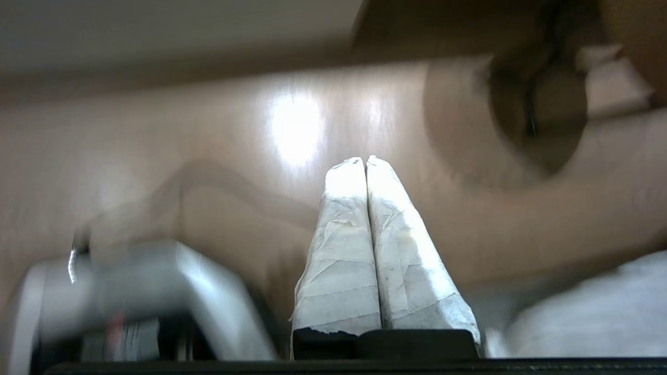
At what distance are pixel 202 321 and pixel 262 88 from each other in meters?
0.562

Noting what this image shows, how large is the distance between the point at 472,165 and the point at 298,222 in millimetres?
494

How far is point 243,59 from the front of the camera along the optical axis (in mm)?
828

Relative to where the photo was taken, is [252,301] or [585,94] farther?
[585,94]

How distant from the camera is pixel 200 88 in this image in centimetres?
83.8

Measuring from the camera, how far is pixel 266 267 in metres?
0.845

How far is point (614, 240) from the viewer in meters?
0.944

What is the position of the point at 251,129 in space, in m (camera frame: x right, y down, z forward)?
(-0.216, -0.152, 0.849)

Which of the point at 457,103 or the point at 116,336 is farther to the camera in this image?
the point at 457,103

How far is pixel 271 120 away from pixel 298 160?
12.2 cm

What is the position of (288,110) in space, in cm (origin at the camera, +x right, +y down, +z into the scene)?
(-12.2, -20.3, 86.0)

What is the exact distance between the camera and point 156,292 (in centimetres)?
57.3

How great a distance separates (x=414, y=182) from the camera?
0.894 metres

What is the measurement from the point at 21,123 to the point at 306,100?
27.09 inches

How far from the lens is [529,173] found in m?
0.932

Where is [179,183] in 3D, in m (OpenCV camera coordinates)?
(-0.391, -0.015, 0.827)

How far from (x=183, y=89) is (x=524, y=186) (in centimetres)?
94.8

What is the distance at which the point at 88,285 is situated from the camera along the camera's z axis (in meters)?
0.560

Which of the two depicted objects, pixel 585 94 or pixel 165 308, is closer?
pixel 165 308

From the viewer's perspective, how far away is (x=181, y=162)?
82.9 cm

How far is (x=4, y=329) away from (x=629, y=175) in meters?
1.471
